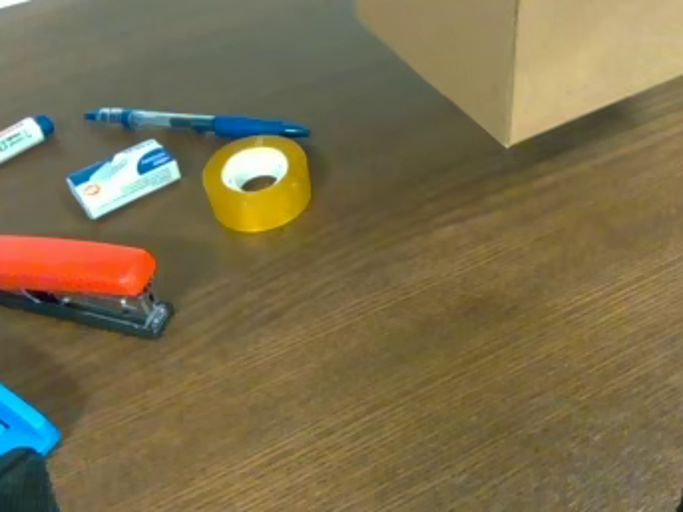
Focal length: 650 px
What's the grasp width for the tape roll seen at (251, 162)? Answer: The tape roll seen at (251, 162) is approximately 5.0 centimetres in width.
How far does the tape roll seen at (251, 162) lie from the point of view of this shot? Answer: Along the camera's viewing axis, the tape roll seen at (251, 162) is 33.6 centimetres out.
